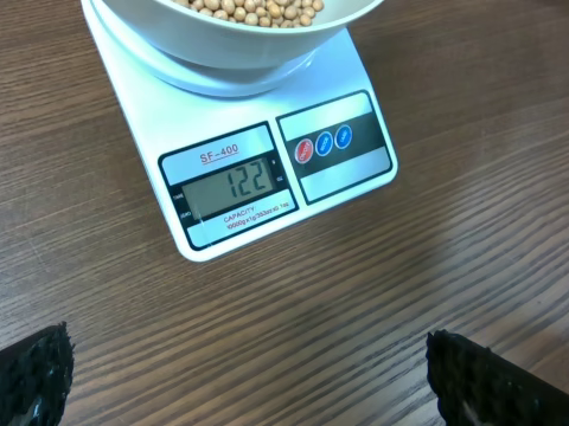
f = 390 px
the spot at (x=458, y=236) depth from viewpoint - 28 cm
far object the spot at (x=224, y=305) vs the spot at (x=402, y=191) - The spot at (x=402, y=191)
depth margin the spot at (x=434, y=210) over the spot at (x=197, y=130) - 7 cm
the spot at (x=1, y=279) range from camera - 19 cm
